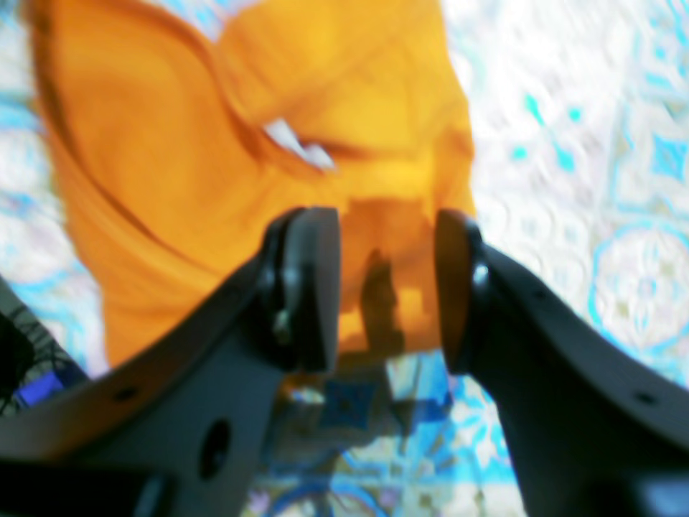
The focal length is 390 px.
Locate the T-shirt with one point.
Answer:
(245,143)

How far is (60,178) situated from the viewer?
0.199m

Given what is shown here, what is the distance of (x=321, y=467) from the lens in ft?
0.724

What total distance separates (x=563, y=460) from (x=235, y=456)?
0.196 feet

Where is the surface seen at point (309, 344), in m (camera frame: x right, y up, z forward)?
(-0.008, -0.021, 0.096)

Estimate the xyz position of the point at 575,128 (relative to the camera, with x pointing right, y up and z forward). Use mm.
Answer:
(145, 82, 233)

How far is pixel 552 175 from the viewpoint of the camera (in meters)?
0.232

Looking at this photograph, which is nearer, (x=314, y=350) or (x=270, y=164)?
(x=314, y=350)

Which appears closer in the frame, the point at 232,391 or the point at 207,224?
the point at 232,391

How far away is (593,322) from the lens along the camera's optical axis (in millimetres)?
237

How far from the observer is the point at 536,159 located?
0.231 meters

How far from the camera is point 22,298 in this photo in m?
0.205

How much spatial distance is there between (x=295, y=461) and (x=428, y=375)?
0.287 ft

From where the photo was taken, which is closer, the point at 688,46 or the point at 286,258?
the point at 286,258

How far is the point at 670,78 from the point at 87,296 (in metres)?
0.371

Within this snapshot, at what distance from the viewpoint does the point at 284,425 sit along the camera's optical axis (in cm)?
21.8

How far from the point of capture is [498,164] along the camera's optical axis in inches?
8.98

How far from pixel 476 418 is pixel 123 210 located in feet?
0.726
